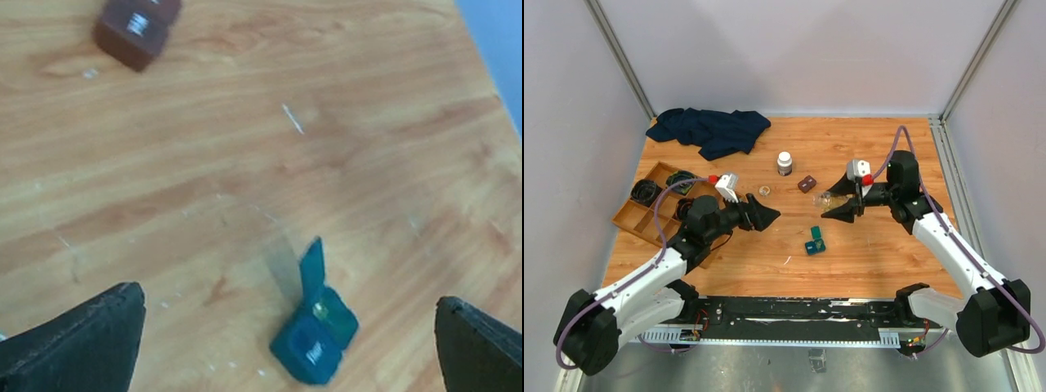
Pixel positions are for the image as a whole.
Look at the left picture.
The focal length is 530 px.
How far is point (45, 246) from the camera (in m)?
0.265
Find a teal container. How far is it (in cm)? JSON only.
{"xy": [315, 334], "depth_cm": 33.0}
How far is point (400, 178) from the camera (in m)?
0.477
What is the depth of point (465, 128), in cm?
58.4
